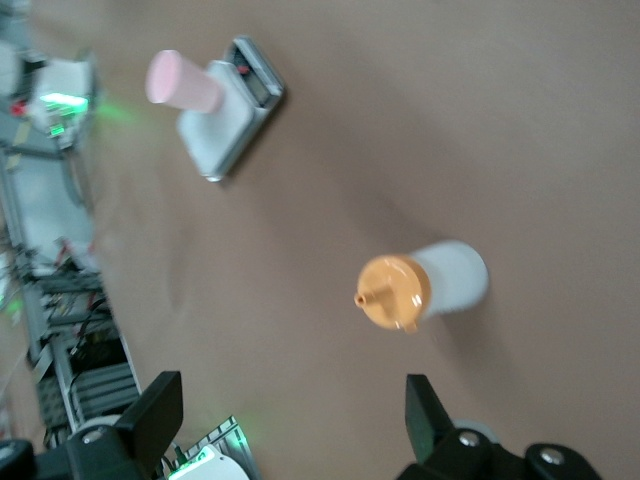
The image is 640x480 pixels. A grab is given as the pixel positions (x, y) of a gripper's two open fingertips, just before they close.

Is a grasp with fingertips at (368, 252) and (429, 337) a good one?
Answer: Yes

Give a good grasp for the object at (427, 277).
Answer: [[391, 242], [411, 341]]

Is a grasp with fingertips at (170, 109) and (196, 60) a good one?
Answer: Yes

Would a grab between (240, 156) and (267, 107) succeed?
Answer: No

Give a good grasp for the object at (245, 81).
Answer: [[171, 111], [196, 59]]

